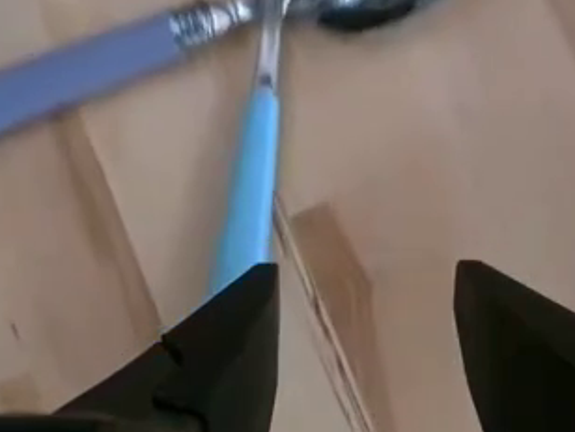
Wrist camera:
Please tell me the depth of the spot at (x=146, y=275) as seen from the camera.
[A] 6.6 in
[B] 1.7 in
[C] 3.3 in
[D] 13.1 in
[A] 6.6 in

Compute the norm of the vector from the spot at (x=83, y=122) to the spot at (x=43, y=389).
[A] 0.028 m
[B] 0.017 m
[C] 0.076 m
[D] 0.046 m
[C] 0.076 m

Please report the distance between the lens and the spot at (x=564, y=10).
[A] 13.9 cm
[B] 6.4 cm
[A] 13.9 cm

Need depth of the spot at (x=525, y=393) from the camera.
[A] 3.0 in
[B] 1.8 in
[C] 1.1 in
[A] 3.0 in

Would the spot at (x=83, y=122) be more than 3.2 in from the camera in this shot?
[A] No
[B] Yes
[B] Yes

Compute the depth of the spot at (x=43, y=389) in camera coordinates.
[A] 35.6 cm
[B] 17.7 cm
[B] 17.7 cm

